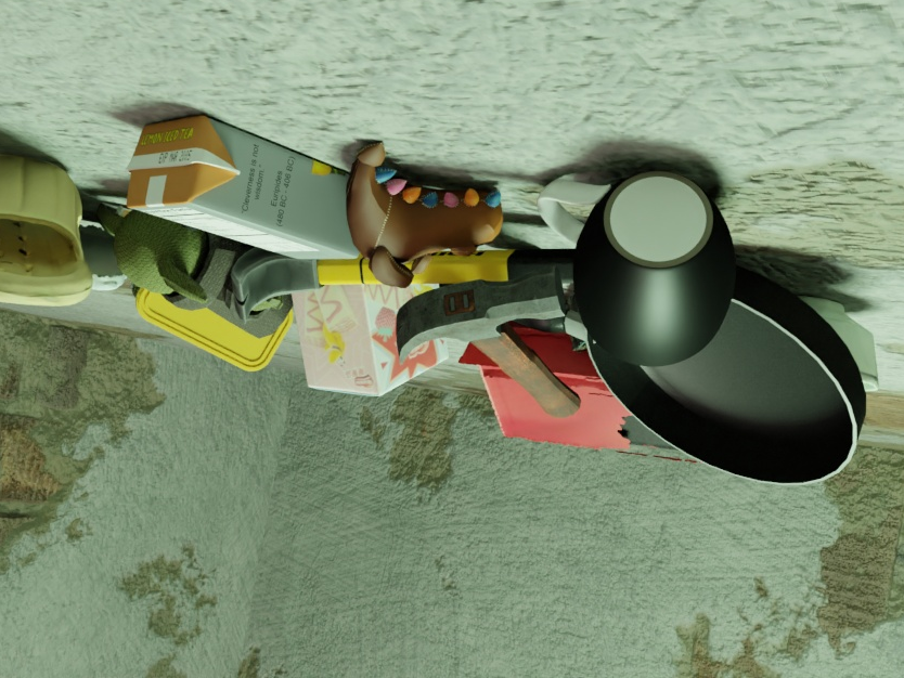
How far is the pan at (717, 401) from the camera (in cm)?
74.3
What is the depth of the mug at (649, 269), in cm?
51.7
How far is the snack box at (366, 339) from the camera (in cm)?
79.1
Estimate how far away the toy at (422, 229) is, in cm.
56.6
